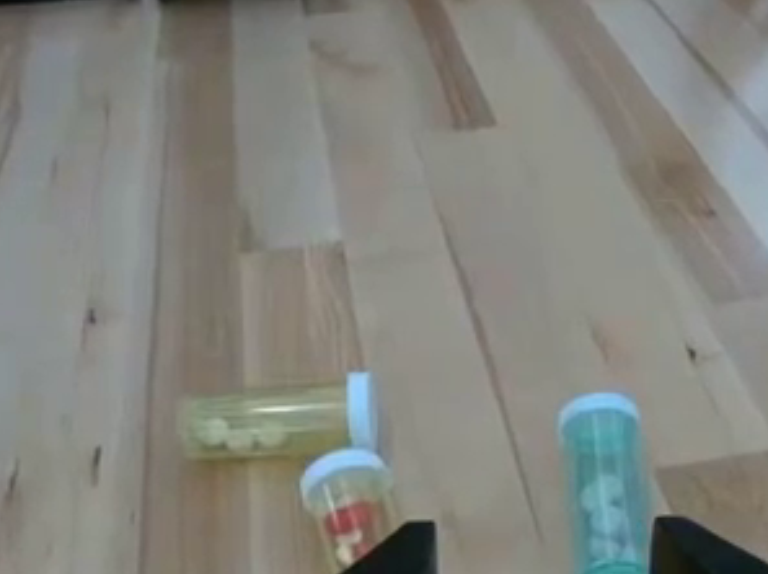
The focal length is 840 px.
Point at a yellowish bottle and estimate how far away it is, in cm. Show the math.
Pixel: (283, 420)
Opposite edges: (274, 388), (283, 455)
Size in pixels = √((283 − 274)² + (455 − 388)²) = 68 px
True size ≈ 2.3 cm
Depth = focal length × true size ÷ size in pixels = 840 × 2.3 ÷ 68 = 28.4 cm
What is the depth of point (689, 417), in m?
0.294
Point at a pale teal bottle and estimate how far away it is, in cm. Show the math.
Pixel: (601, 425)
Opposite edges: (570, 502), (649, 493)
Size in pixels = √((649 − 570)² + (502 − 493)²) = 80 px
True size ≈ 2.4 cm
Depth = focal length × true size ÷ size in pixels = 840 × 2.4 ÷ 80 = 25.2 cm
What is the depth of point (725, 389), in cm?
30.3
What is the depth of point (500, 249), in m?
0.358
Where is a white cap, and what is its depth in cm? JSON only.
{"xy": [347, 458], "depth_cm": 24.8}
